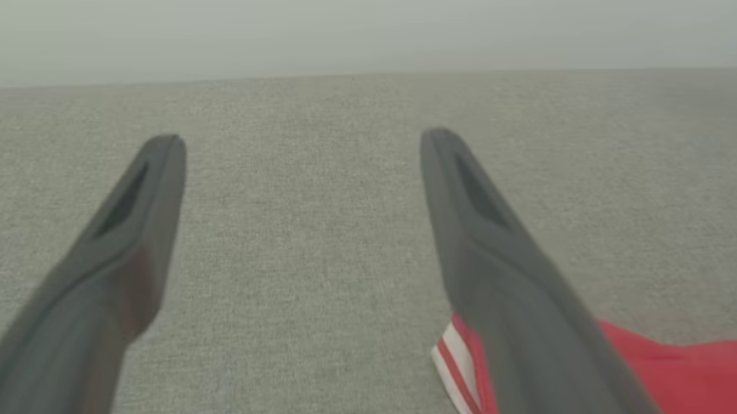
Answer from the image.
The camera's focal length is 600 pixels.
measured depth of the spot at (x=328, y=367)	10 in
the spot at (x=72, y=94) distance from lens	18 in
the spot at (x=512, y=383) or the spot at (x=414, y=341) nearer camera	The spot at (x=512, y=383)
